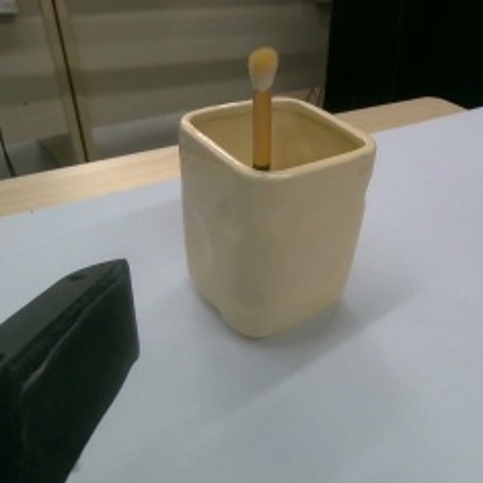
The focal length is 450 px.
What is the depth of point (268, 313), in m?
0.239
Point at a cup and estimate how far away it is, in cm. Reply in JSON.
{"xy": [272, 220], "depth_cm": 20.1}
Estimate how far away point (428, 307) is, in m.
0.296
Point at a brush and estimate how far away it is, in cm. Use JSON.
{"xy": [264, 56], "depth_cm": 15.6}
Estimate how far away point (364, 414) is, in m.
0.228
